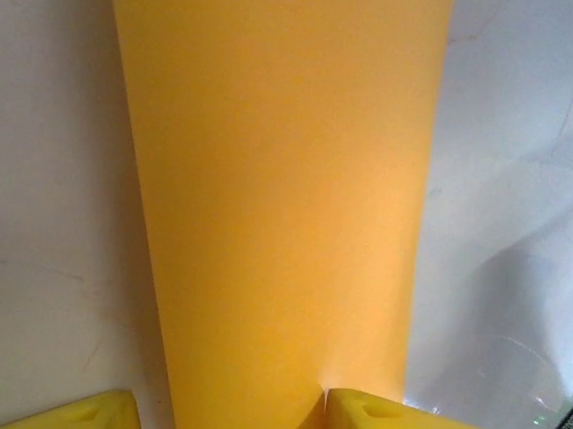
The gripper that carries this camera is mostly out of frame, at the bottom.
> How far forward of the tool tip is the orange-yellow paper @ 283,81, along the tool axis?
26mm.
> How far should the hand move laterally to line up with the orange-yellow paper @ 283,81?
11mm right.
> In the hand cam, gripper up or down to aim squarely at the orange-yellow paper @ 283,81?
Up.
